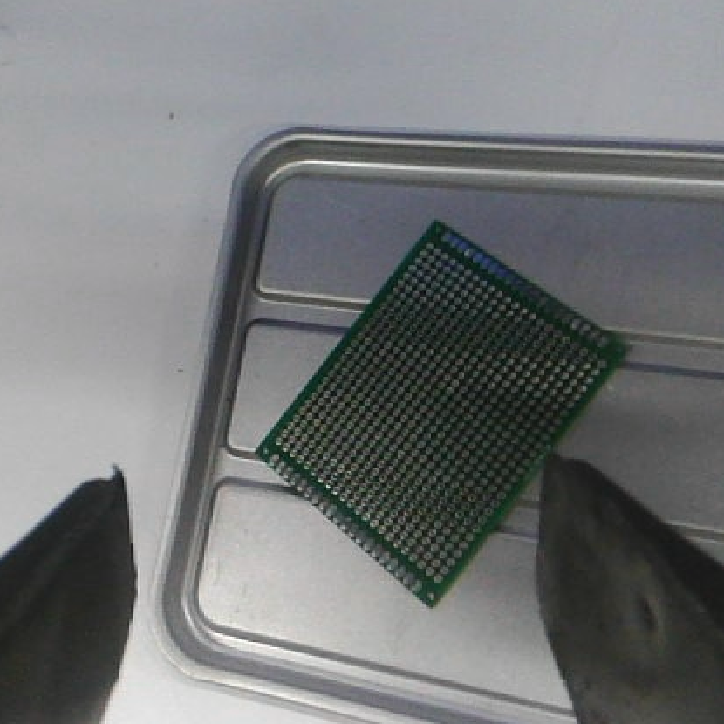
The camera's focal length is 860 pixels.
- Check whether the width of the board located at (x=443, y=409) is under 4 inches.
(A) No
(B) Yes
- B
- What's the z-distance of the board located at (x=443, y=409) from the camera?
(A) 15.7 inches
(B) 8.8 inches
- B
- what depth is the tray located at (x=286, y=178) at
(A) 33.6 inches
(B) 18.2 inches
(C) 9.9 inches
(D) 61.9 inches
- C
